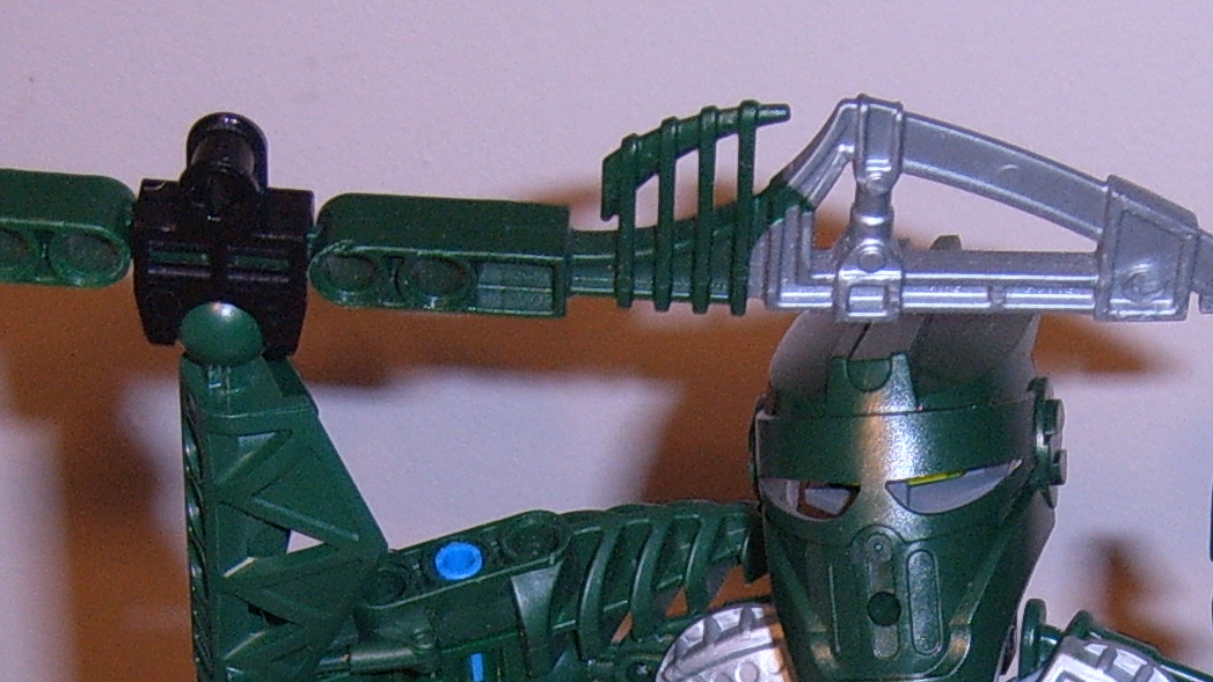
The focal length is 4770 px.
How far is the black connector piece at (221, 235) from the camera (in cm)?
44.6
